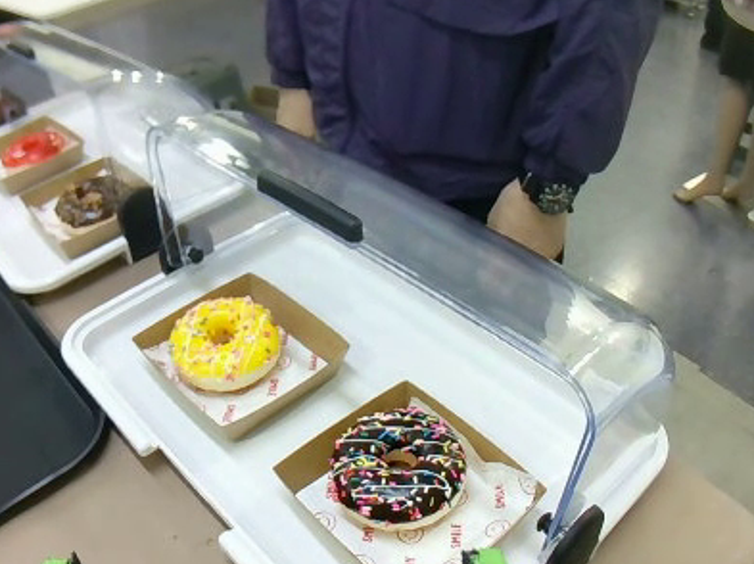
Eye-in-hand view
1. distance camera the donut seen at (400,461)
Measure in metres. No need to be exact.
I'd say 0.46 metres.
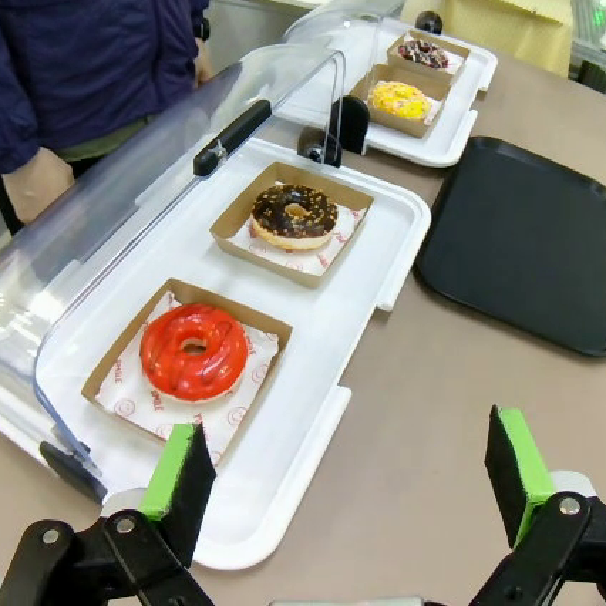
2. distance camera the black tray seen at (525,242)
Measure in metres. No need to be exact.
I'd say 0.60 metres.
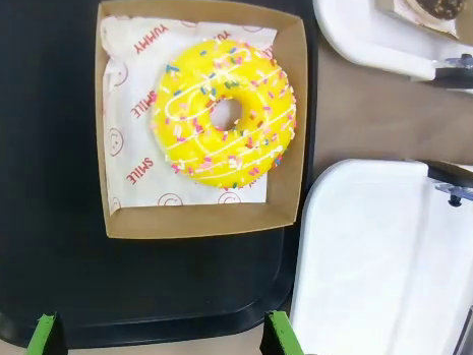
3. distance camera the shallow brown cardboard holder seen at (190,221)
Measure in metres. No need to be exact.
I'd say 0.25 metres.
